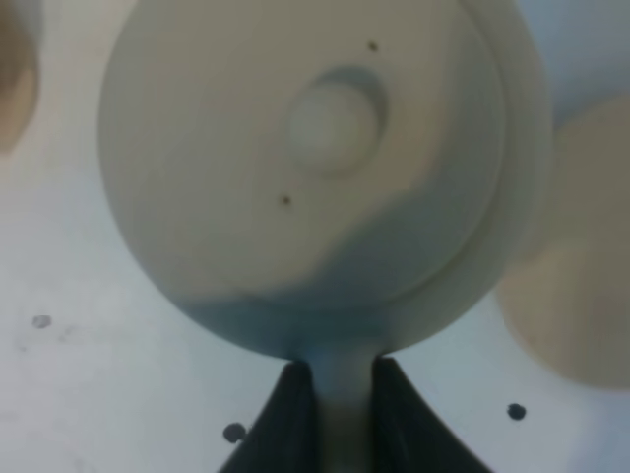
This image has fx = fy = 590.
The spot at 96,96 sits 20.7 centimeters from the camera.
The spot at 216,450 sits 22.9 centimeters from the camera.
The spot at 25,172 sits 21.0 centimeters from the camera.
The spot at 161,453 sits 22.8 centimeters from the camera.
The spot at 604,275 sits 22.4 centimeters from the camera.
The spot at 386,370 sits 10.9 centimeters from the camera.
